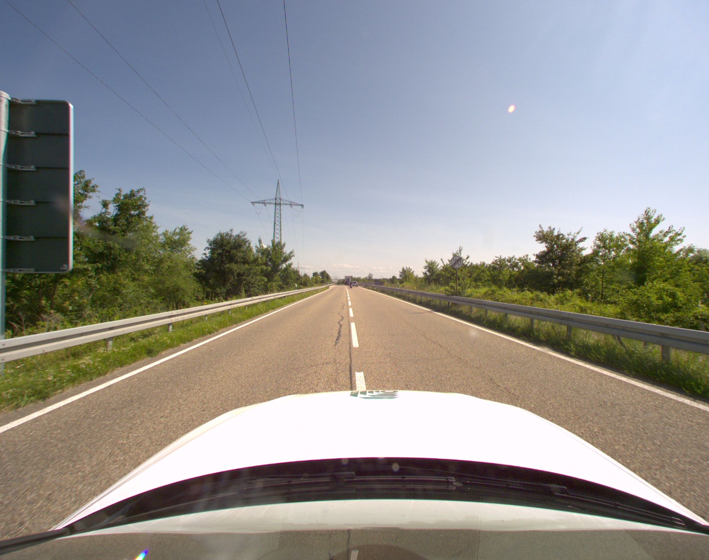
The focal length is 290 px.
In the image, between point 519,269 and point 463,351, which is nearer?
point 463,351

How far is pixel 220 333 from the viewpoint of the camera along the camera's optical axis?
29.4ft

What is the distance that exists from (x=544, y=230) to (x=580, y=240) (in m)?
2.06

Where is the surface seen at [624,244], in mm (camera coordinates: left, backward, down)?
(-11729, -12134, -1529)

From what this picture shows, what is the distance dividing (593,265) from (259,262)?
29.0m

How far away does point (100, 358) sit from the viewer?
5364mm

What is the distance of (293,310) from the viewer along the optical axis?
51.1 feet

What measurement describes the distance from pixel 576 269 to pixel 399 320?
39.2ft

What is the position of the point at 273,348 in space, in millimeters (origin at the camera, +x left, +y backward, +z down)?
(1825, -6833, 1544)

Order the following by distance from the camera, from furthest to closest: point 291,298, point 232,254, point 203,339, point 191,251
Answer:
point 191,251 → point 232,254 → point 291,298 → point 203,339

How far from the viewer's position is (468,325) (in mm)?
9364

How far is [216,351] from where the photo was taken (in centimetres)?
667

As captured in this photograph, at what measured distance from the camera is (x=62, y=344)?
5.06 metres

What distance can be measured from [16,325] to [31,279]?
339 cm

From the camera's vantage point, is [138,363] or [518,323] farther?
[518,323]

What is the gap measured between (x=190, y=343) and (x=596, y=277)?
65.0 feet

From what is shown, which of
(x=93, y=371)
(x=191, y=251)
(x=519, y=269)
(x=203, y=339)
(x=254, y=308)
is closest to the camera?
(x=93, y=371)

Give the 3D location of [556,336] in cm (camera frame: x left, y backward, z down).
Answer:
(-459, -643, 127)

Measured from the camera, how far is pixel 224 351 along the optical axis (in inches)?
261

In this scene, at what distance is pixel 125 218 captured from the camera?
14426 mm

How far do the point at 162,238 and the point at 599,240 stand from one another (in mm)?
40516

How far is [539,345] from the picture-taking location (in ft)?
20.8

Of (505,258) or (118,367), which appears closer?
(118,367)
